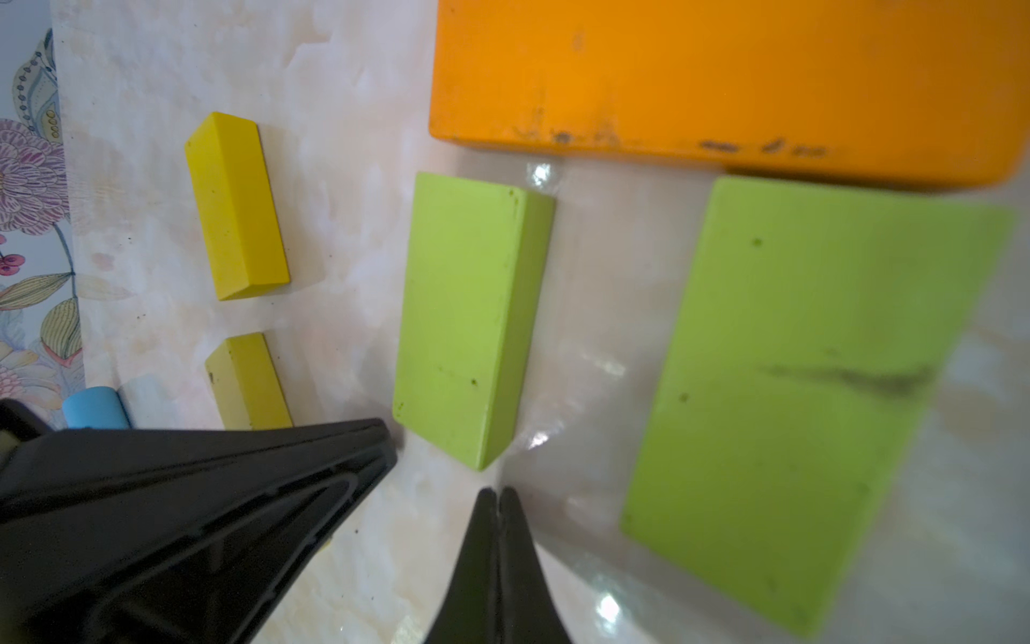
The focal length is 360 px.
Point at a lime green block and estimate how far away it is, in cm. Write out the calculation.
Pixel: (838, 280)
Endpoints: (689, 569), (872, 190)
Size in the image = sqrt((872 - 689)^2 + (569 - 190)^2) = 421 px
Actual size ≈ 5.9 cm
Depth = focal length * actual size / size in the image = 360 * 5.9 / 421 = 5.0 cm
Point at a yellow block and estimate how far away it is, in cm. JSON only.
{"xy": [223, 146], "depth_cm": 13.0}
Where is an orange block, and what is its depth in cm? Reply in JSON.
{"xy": [860, 90], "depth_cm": 4.5}
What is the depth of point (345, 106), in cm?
11.4
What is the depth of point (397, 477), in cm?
12.2
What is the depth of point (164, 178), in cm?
19.5
